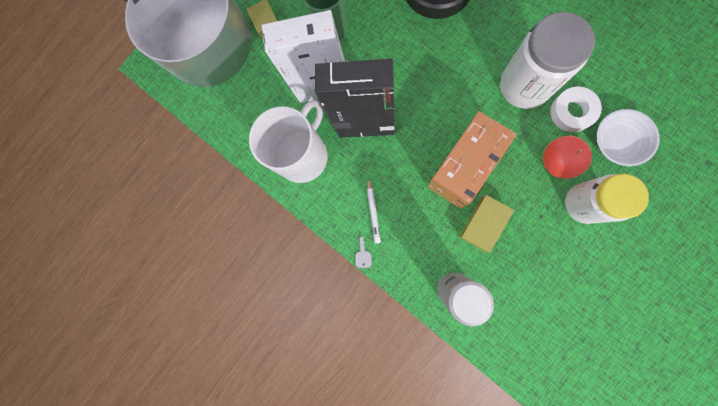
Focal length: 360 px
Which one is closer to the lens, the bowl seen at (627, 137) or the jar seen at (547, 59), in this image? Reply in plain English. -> Pretty sure it's the jar.
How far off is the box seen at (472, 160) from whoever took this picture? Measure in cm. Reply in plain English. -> I'd estimate 50.0cm.
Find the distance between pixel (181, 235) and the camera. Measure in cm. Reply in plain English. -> I'd estimate 128.4cm.
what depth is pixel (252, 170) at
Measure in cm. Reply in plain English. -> 61.3cm.
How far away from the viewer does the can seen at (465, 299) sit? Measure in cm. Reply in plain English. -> Around 42.8cm.
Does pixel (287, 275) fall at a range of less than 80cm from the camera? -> No.
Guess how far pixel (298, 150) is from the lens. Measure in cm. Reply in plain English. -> It's 60.4cm away.
